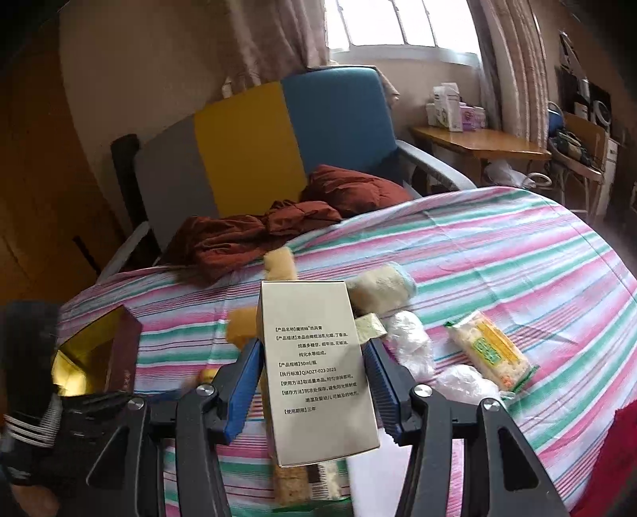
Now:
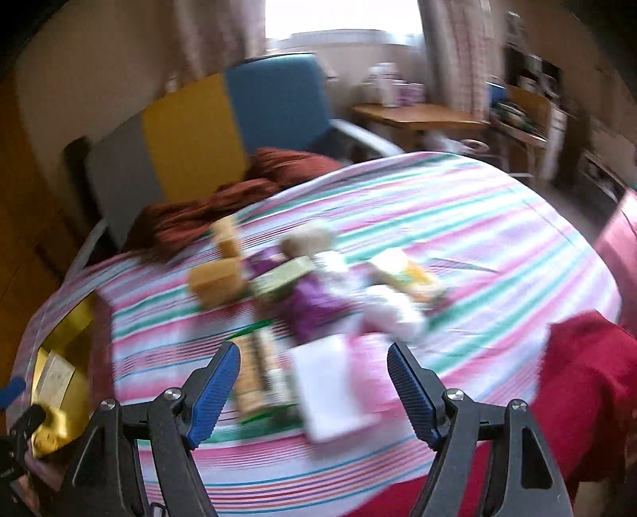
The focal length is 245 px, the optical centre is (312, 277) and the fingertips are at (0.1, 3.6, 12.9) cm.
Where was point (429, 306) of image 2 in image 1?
[514, 394]
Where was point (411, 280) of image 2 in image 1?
[498, 357]
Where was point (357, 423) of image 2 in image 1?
out of view
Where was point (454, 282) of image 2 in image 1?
[537, 358]
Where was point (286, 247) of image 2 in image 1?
[355, 297]
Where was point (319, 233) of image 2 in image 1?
[397, 284]
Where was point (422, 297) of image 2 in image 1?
[509, 382]
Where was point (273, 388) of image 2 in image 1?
[323, 480]
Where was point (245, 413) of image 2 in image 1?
[284, 502]
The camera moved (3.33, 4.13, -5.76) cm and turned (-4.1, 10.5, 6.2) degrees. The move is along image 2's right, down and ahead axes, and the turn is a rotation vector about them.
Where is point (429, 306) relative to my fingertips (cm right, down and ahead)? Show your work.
In image 1: (514, 394)
Lens distortion: too large to triangulate
Estimated depth: about 24.8 cm
Right of the camera: about 12.9 cm
Down from the camera: about 3.2 cm
Offset = (right, down, depth) - fingertips = (12.9, 3.2, 24.8) - (0.1, 3.6, 12.9) = (12.8, -0.4, 11.9) cm
If I closed now, would that point be between the fingertips? no
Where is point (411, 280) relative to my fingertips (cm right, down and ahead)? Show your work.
In image 1: (498, 357)
Lens distortion: too large to triangulate
Estimated depth: about 26.5 cm
Right of the camera: about 11.4 cm
Down from the camera: about 0.3 cm
Offset = (right, down, depth) - fingertips = (11.4, 0.3, 26.5) - (0.1, 3.6, 12.9) = (11.3, -3.3, 13.6) cm
If I closed now, would that point be between the fingertips? no
